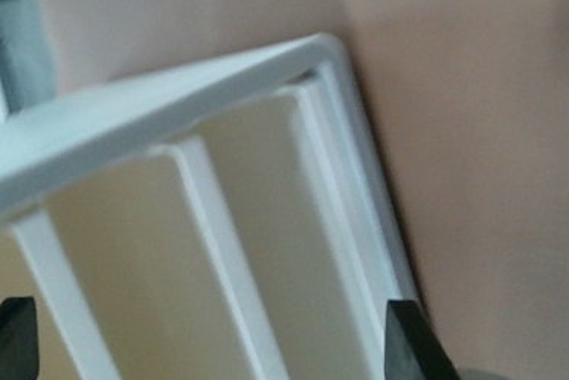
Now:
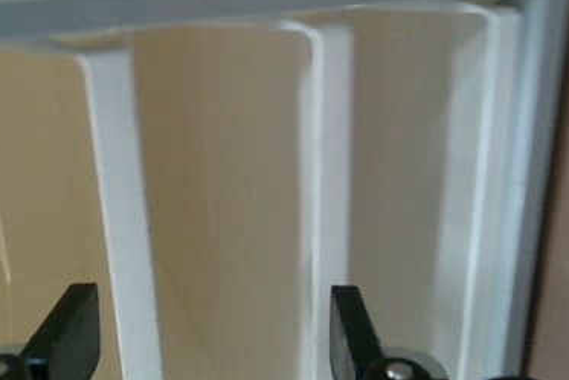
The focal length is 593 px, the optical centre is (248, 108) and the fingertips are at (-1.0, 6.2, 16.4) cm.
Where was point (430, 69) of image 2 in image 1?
[278, 137]
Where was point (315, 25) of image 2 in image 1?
[174, 142]
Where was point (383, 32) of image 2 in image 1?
[227, 129]
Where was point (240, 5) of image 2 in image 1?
[115, 151]
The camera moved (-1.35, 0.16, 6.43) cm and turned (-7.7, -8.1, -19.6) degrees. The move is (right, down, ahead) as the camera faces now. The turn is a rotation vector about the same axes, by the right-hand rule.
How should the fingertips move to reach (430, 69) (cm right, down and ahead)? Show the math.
Same point in image 1: (278, 137)
Lens distortion: small
With the camera's turn undone = (278, 137) rotated by (7.7, 8.1, 19.6) degrees = (364, 81)
Parallax in x = 364 - 430 = -66 px
Pixels from centre = 364 - 248 = 116 px
Depth = (focal length * move right - pixels from centre * move ahead) / parallax = (593 * (-1.35) - 116 * 6.43) / (-66) = (-800.55 - 745.88) / (-66) = -1546.43 / (-66) = 23.4 cm
Right of the camera = (x - centre x) * depth / focal length = (430 - 248) * 23.4 / 593 = 7.2 cm
Down from the camera = (y - centre y) * depth / focal length = (69 - 108) * 23.4 / 593 = -1.5 cm
From the fingertips = (right, down, depth) - fingertips = (7.2, -1.5, 23.4) - (-1.0, 6.2, 16.4) = (8.2, -7.7, 7.0) cm
If I closed now, would that point be between the fingertips? no
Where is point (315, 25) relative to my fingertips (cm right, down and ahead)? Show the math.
Same point in image 1: (174, 142)
Lens distortion: small
With the camera's turn undone = (174, 142) rotated by (7.7, 8.1, 19.6) degrees = (263, 51)
Parallax in x = 263 - 315 = -52 px
Pixels from centre = 263 - 248 = 15 px
Depth = (focal length * move right - pixels from centre * move ahead) / parallax = (593 * (-1.35) - 15 * 6.43) / (-52) = (-800.55 - 96.45) / (-52) = -897 / (-52) = 17.2 cm
Right of the camera = (x - centre x) * depth / focal length = (315 - 248) * 17.2 / 593 = 1.9 cm
Down from the camera = (y - centre y) * depth / focal length = (25 - 108) * 17.2 / 593 = -2.4 cm
From the fingertips = (right, down, depth) - fingertips = (1.9, -2.4, 17.2) - (-1.0, 6.2, 16.4) = (2.9, -8.6, 0.8) cm
If I closed now, would that point be between the fingertips? no
